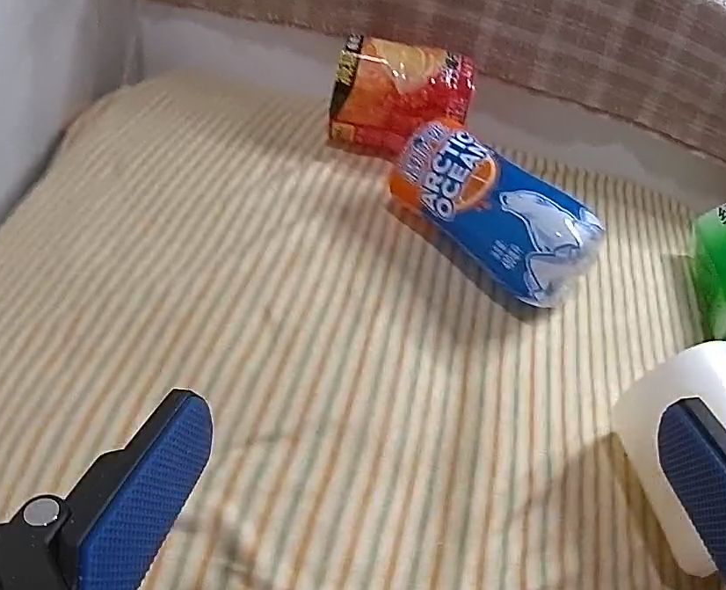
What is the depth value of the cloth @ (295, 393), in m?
0.258 metres
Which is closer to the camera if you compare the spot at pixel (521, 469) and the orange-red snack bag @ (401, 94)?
the spot at pixel (521, 469)
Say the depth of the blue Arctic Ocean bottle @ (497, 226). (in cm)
29.5 centimetres
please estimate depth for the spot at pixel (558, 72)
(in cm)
38.1 centimetres
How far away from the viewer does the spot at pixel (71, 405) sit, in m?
0.230 metres
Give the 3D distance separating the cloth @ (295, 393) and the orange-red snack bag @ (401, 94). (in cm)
21.8 centimetres
